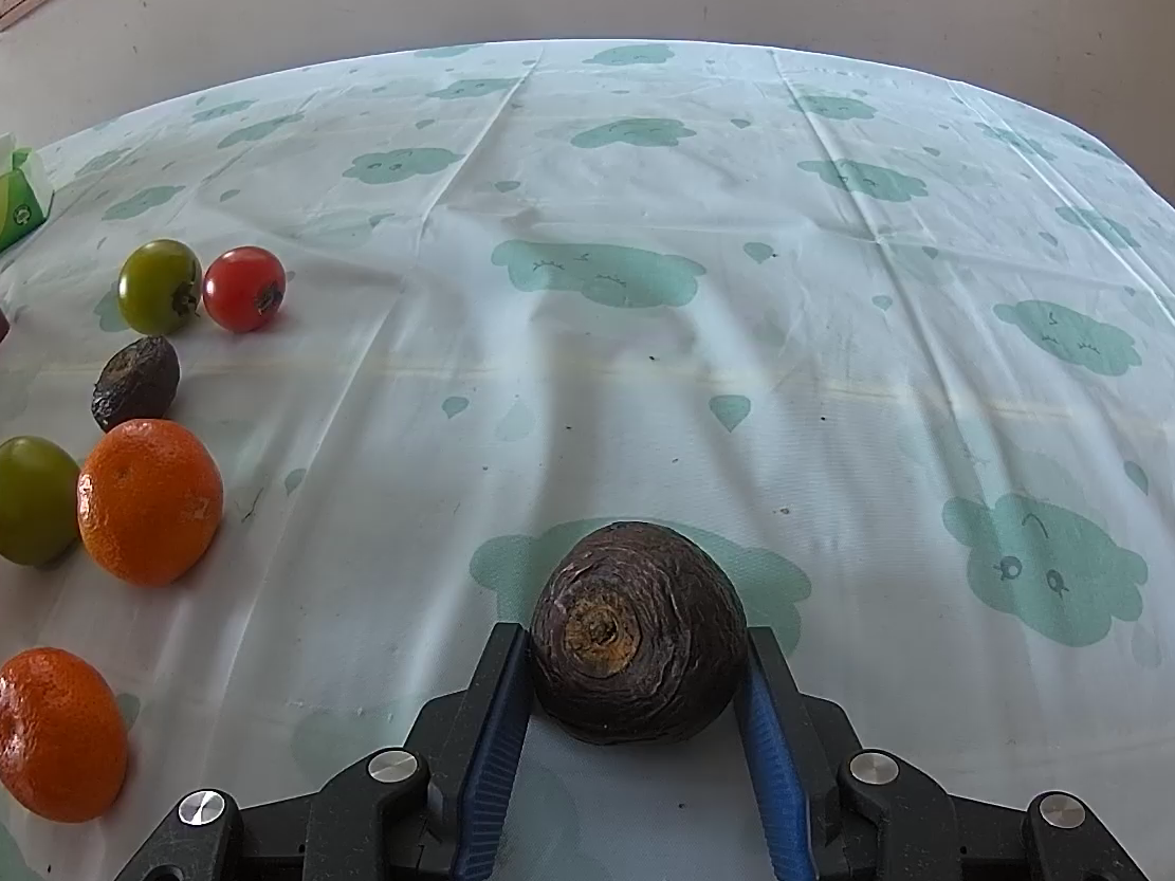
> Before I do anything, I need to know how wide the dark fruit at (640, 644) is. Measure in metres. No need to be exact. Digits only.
0.04
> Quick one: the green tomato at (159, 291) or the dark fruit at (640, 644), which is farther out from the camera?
green tomato
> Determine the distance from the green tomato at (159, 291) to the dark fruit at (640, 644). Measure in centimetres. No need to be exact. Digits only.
21
